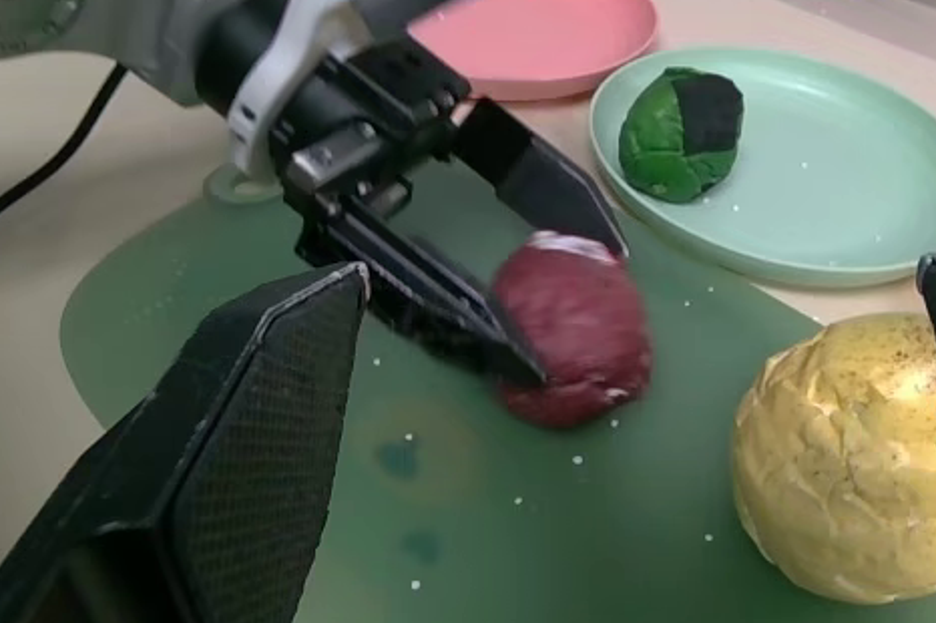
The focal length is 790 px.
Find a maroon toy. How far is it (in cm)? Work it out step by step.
Position in the image: (573, 330)
Edge pixels: (562, 235), (580, 424)
Size in pixels = sqrt((580 - 562)^2 + (424 - 235)^2) = 190 px
True size ≈ 6.1 cm
Distance from the camera = focal length * true size / size in pixels = 790 * 6.1 / 190 = 25.4 cm
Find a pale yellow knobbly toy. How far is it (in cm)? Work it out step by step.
Position in the image: (864, 449)
Edge pixels: (810, 340), (890, 602)
Size in pixels = sqrt((890 - 810)^2 + (602 - 340)^2) = 274 px
True size ≈ 6.9 cm
Distance from the camera = focal length * true size / size in pixels = 790 * 6.9 / 274 = 19.9 cm
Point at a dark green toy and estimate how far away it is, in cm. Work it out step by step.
Position in the image: (679, 133)
Edge pixels: (663, 199), (697, 71)
Size in pixels = sqrt((697 - 663)^2 + (199 - 71)^2) = 132 px
True size ≈ 6.0 cm
Distance from the camera = focal length * true size / size in pixels = 790 * 6.0 / 132 = 35.9 cm
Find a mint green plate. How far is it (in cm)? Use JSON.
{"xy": [876, 177], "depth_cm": 39.9}
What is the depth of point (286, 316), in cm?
7.7
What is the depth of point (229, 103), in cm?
24.4
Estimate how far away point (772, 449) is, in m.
0.205
